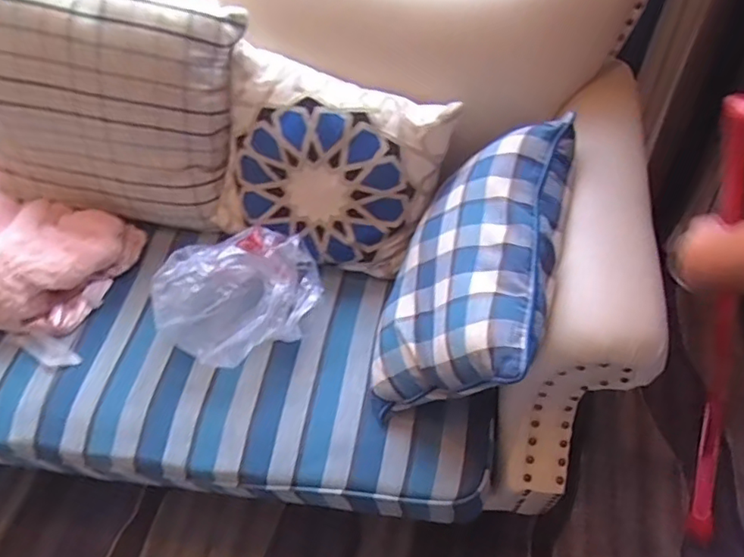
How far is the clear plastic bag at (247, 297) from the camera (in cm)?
97.0
